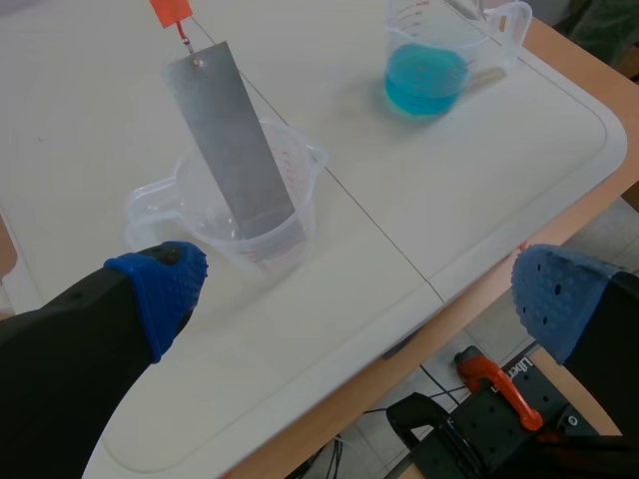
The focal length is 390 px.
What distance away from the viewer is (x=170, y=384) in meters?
0.27

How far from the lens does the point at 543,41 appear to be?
2.427ft

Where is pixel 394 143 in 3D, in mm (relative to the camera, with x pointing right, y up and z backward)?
(66, 96, -362)

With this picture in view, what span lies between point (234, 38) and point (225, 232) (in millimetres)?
240

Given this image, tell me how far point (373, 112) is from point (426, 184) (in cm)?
9.3

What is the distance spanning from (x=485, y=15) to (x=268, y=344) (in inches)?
13.15

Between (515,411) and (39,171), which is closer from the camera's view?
(39,171)

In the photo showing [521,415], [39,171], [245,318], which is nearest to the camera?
[245,318]

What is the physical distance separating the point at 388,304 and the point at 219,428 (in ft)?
0.48

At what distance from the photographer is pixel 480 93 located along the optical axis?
39.2cm

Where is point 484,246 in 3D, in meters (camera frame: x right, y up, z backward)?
(0.131, 0.000, -0.317)

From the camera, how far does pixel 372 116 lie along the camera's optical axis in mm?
376

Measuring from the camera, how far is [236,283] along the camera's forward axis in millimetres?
299

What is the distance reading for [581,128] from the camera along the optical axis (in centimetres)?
37.4

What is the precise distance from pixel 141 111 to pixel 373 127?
0.22m

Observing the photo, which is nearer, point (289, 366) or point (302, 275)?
point (289, 366)

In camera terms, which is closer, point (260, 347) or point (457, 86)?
point (260, 347)

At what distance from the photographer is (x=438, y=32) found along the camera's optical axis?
1.245 ft

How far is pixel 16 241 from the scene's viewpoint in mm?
312

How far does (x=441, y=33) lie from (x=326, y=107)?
0.436 feet

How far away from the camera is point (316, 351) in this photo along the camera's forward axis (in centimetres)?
27.9

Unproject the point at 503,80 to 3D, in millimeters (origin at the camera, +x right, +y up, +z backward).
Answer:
(186, 173, -401)

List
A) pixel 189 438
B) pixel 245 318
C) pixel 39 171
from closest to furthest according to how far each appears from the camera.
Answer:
pixel 189 438 → pixel 245 318 → pixel 39 171
